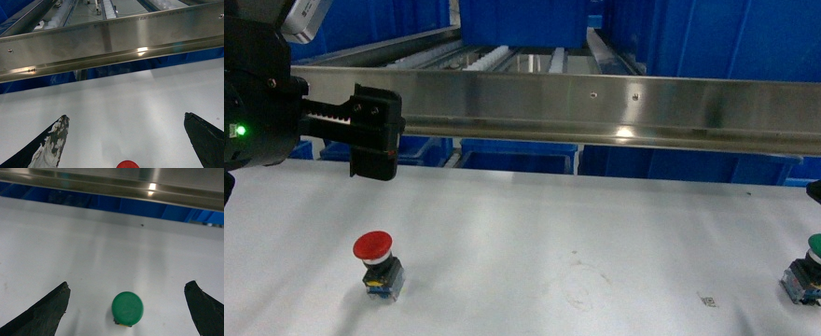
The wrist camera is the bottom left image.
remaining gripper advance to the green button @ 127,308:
3 cm
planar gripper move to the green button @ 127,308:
1 cm to the right, 6 cm down
